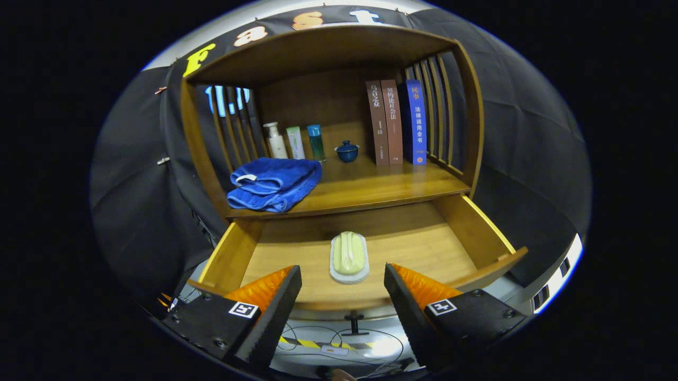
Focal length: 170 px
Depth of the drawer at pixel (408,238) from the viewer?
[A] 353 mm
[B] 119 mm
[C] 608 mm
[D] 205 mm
[A] 353 mm
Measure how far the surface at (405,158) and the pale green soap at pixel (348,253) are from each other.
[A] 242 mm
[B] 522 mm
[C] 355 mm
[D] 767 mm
[C] 355 mm
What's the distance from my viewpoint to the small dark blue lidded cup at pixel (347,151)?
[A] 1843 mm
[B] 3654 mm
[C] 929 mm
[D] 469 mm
[D] 469 mm
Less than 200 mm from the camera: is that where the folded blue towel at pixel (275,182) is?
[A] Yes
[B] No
[B] No
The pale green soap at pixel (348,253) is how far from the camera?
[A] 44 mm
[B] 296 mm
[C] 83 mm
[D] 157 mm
[B] 296 mm
